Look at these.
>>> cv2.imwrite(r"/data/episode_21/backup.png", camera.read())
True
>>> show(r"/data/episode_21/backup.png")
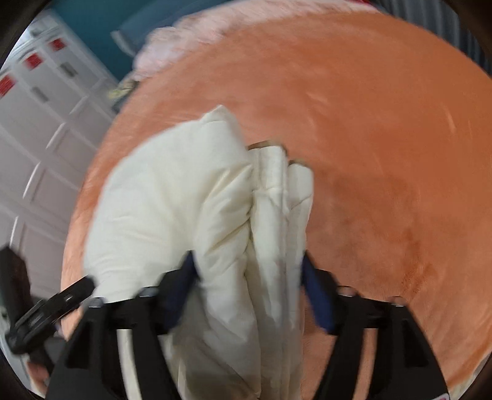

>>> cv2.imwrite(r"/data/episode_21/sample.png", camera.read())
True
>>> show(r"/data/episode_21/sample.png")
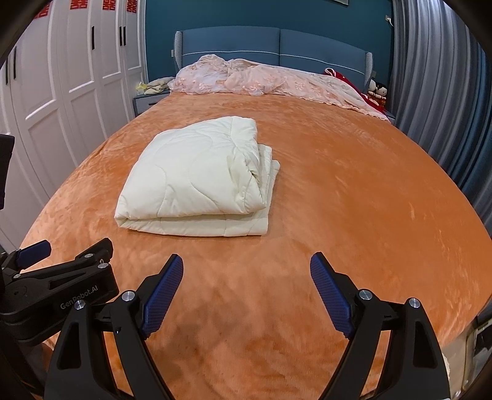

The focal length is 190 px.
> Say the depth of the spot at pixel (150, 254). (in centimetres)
27.9
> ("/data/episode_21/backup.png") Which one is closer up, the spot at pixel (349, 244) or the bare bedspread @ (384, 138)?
spot at pixel (349, 244)
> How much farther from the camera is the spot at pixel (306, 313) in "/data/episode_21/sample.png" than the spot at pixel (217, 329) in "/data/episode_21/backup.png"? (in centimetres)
12.8
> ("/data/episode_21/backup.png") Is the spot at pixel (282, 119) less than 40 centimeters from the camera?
yep
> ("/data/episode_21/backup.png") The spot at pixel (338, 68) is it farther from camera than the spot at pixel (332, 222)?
yep
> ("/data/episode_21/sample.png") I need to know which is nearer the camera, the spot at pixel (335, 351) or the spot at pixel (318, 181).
spot at pixel (335, 351)
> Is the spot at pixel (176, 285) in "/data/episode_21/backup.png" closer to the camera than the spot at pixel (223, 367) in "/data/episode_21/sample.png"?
yep
